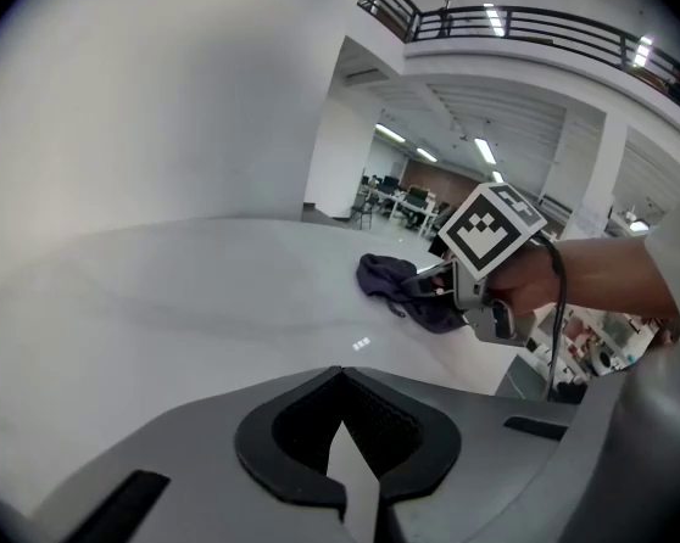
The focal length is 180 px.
The surface at [405, 122] vs the surface at [380, 434]: is the first one nearer the camera? -> no
Can you tell if the surface at [355, 218] is more than 3 metres away from the camera? -> yes
Which of the surface at [363, 206] and the surface at [202, 213] is at the greater distance from the camera? -> surface at [363, 206]
How far away from the viewer does the surface at [355, 146] sit? (in m) Just the number. -> 3.4
